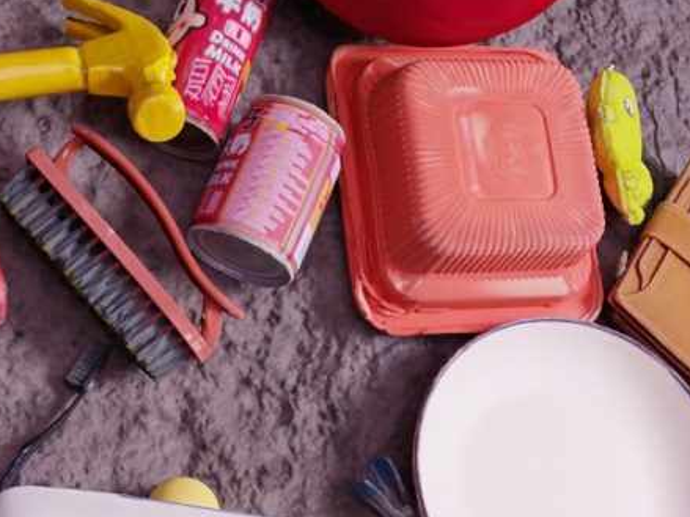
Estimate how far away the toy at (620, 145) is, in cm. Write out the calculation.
Edges: (603, 69), (636, 226)
Actual size ≈ 9.9 cm
Apparent size = √((636 - 603)² + (226 - 69)²) = 160 px
Focal length ≈ 1440 px
Depth = focal length · actual size / apparent size = 1440 · 9.9 / 160 = 89.1 cm
